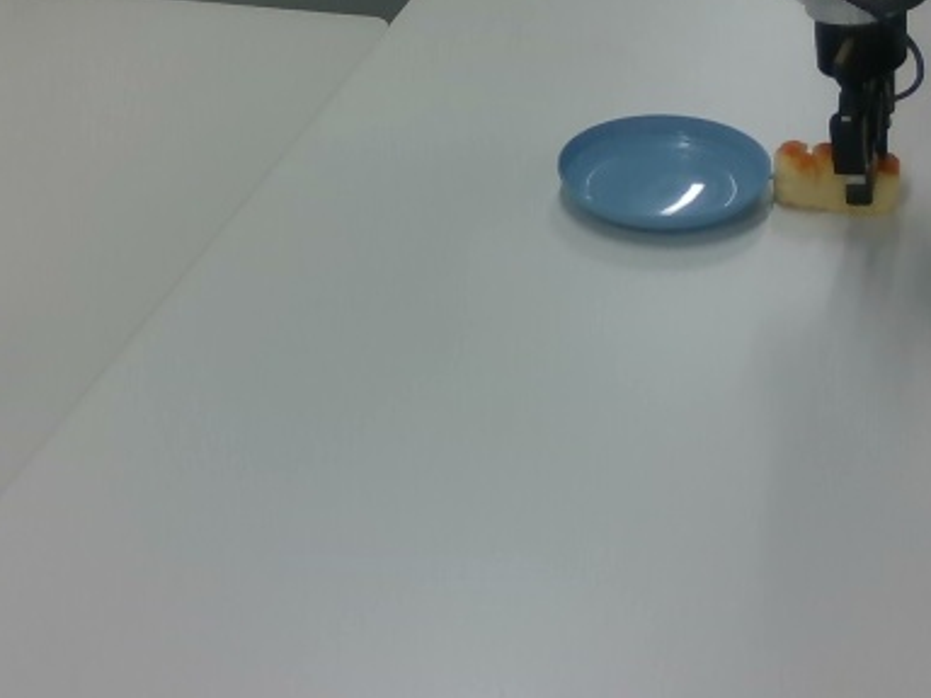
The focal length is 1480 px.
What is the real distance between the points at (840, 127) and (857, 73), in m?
0.047
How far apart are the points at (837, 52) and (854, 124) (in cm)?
6.4
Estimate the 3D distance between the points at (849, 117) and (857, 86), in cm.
3.0
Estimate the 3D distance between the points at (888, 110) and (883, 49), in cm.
9.7
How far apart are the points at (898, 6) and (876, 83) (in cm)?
19.7
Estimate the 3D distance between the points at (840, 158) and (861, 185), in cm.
4.4
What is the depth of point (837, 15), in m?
1.234
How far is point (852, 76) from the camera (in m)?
1.266
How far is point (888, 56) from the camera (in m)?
1.254
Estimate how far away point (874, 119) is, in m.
1.292
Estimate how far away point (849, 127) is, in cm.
126.2
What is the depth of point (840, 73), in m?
1.271
